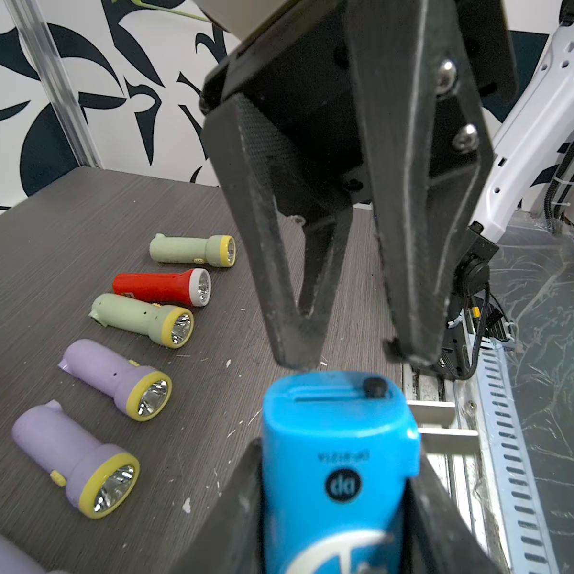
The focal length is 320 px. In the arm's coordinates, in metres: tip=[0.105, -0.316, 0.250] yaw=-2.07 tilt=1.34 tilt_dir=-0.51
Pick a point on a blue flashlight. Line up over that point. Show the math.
Blue flashlight: at (336, 447)
Where the gripper would land: (327, 457)
Offset right in the picture ≈ 0.001 m
Offset up in the picture ≈ -0.011 m (as if seen from straight overhead; perspective puts the point's pixel above the landing spot)
Picture right, in the arm's axes = (cos(yaw), sin(yaw)) = (cos(-2.07), sin(-2.07)) = (-0.479, -0.878)
Picture up, in the arm's axes = (-sin(yaw), cos(yaw)) = (0.878, -0.479)
Move = offset right × picture right + offset up × picture up = 0.001 × (-0.479, -0.878) + (-0.011) × (0.878, -0.479) = (-0.010, 0.004) m
New position = tip + move = (0.105, -0.316) + (-0.010, 0.004) = (0.095, -0.312) m
Distance to move = √((-0.010)² + 0.004²) = 0.011 m
Lined up already (within 0.02 m)? 0.011 < 0.02, so yes
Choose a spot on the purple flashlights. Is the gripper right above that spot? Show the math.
Purple flashlights: at (117, 380)
Where the gripper would land: (327, 457)
Offset right in the picture ≈ -0.202 m
Offset up in the picture ≈ 0.144 m
Picture right, in the arm's axes = (cos(yaw), sin(yaw)) = (cos(-2.07), sin(-2.07)) = (-0.479, -0.878)
Picture up, in the arm's axes = (-sin(yaw), cos(yaw)) = (0.878, -0.479)
Move = offset right × picture right + offset up × picture up = -0.202 × (-0.479, -0.878) + 0.144 × (0.878, -0.479) = (0.223, 0.108) m
New position = tip + move = (0.105, -0.316) + (0.223, 0.108) = (0.328, -0.208) m
Distance to move = √(0.223² + 0.108²) = 0.248 m
Lined up (within 0.02 m)? 0.248 ≥ 0.02, so no
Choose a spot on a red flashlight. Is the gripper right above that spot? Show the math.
Red flashlight: at (162, 287)
Where the gripper would land: (327, 457)
Offset right in the picture ≈ -0.203 m
Offset up in the picture ≈ 0.268 m
Picture right, in the arm's axes = (cos(yaw), sin(yaw)) = (cos(-2.07), sin(-2.07)) = (-0.479, -0.878)
Picture up, in the arm's axes = (-sin(yaw), cos(yaw)) = (0.878, -0.479)
Move = offset right × picture right + offset up × picture up = -0.203 × (-0.479, -0.878) + 0.268 × (0.878, -0.479) = (0.333, 0.050) m
New position = tip + move = (0.105, -0.316) + (0.333, 0.050) = (0.438, -0.266) m
Distance to move = √(0.333² + 0.050²) = 0.337 m
Lined up (within 0.02 m)? 0.337 ≥ 0.02, so no
